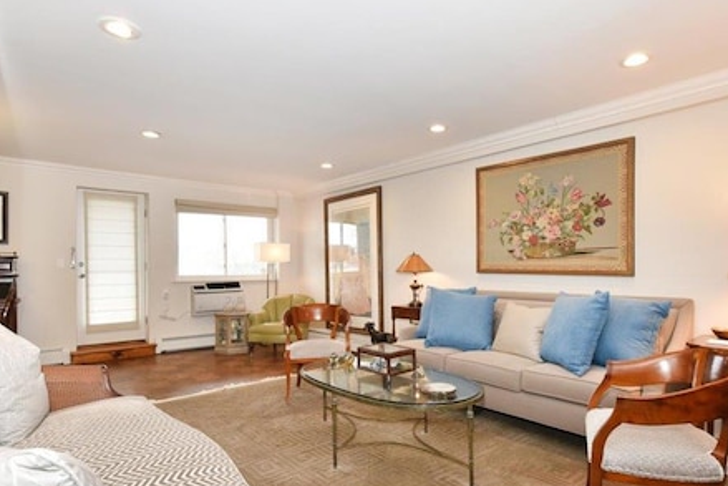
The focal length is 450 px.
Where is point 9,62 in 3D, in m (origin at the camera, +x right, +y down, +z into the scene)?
(-2.04, -1.03, 2.98)

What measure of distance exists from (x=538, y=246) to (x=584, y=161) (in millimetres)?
780

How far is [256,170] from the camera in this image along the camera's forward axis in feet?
18.9

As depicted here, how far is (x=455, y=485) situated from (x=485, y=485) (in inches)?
6.2

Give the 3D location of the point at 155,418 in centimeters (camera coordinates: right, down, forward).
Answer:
(-95, 82, 213)

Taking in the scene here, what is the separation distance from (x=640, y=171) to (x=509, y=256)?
50.0 inches

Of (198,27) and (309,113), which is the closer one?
(198,27)

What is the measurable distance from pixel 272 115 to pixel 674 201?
305 centimetres

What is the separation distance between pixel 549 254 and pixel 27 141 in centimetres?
496

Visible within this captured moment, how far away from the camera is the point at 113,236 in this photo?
614 cm

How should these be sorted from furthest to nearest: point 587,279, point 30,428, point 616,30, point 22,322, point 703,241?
point 22,322 → point 587,279 → point 703,241 → point 616,30 → point 30,428

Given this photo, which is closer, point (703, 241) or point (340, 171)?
point (703, 241)

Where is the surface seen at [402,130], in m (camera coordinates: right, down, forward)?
(0.36, -0.97, 4.05)

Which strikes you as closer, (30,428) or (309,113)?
(30,428)

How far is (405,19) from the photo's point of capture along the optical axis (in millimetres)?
2300

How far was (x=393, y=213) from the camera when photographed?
17.6ft

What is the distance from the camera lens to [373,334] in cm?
383

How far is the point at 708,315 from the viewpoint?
9.13ft

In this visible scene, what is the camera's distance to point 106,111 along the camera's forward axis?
3805 millimetres

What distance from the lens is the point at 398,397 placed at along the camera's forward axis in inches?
92.0

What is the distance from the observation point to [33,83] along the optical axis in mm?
3296

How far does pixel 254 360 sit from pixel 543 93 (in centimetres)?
433

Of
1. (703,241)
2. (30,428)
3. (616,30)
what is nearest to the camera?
(30,428)
